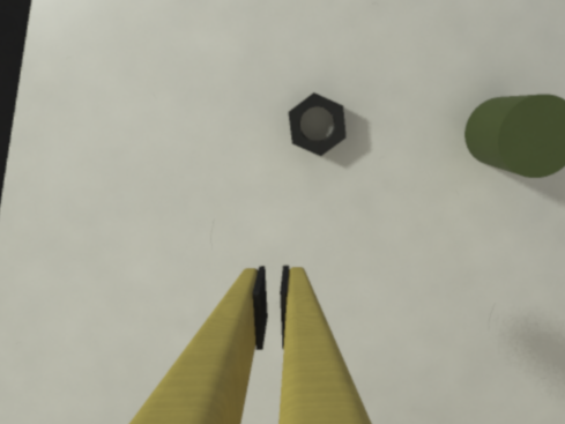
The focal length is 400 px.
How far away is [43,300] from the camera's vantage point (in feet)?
0.96

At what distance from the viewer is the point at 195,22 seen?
0.782 feet

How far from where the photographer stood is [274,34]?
237 millimetres

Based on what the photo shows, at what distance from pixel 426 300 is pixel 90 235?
0.23 meters

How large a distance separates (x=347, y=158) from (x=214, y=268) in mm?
115

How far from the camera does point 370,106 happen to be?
0.797 ft

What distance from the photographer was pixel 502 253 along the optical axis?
0.853 feet

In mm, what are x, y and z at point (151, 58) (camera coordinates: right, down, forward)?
(-78, -93, 246)

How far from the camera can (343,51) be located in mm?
236

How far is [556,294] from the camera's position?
0.26 metres

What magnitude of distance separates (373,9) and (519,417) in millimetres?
303

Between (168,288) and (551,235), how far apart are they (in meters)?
0.26

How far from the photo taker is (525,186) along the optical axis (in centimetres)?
24.8

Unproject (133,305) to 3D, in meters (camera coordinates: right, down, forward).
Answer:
(-0.101, 0.064, 0.288)
